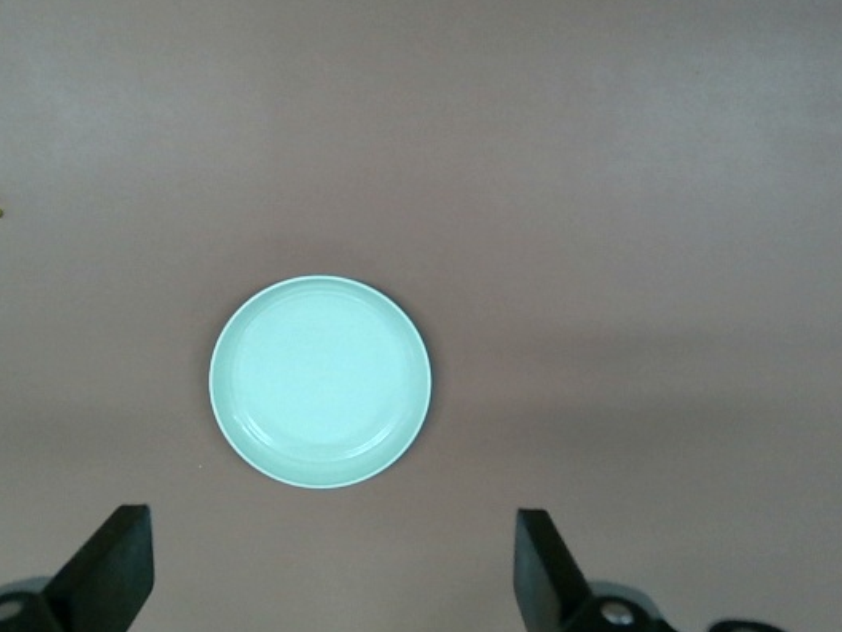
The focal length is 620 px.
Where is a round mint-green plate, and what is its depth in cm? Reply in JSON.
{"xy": [321, 383], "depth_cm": 57.5}
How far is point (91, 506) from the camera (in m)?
0.597
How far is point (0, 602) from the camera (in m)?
0.112
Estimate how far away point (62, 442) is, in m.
0.585
